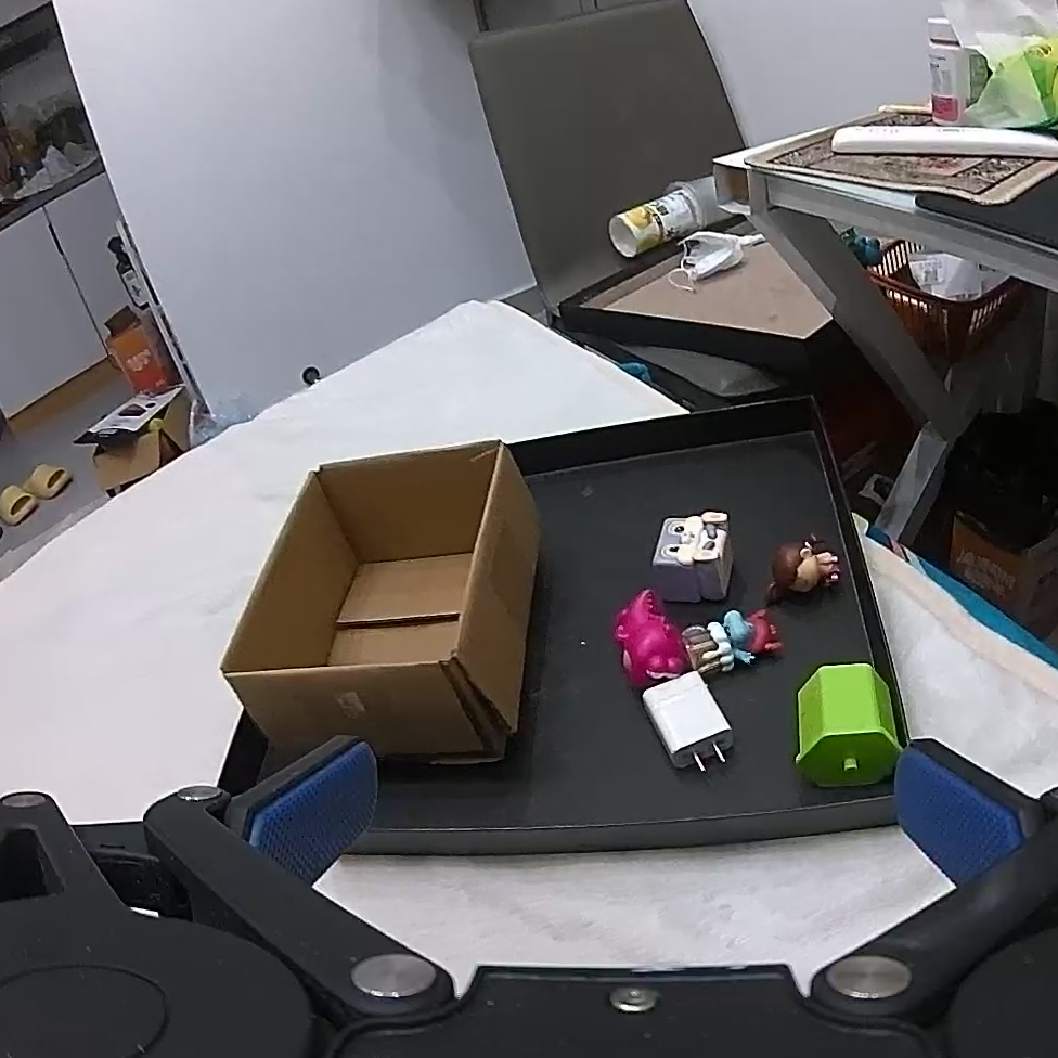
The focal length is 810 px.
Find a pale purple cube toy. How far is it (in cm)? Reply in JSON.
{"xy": [695, 556], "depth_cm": 49.6}
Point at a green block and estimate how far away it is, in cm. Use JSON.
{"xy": [842, 724], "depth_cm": 38.3}
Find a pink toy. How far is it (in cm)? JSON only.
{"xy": [644, 635], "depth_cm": 46.5}
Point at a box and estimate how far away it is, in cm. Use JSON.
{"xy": [395, 624], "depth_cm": 54.7}
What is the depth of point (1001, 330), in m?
0.746
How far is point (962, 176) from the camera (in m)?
0.440
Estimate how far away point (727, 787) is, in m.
0.421
